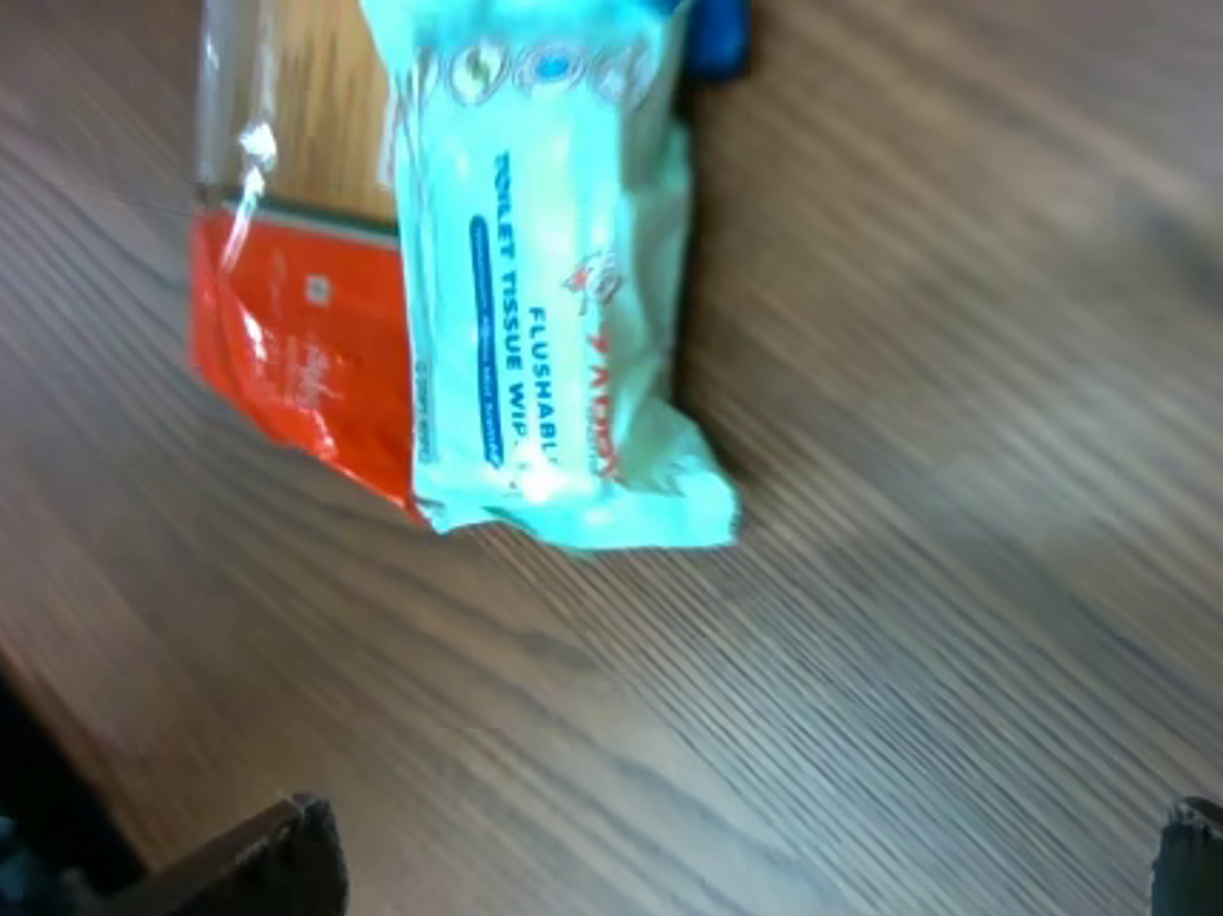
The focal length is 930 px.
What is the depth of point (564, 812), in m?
0.25
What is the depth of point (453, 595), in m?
0.26
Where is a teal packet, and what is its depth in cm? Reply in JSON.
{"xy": [544, 180], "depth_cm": 17.0}
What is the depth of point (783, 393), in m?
0.21
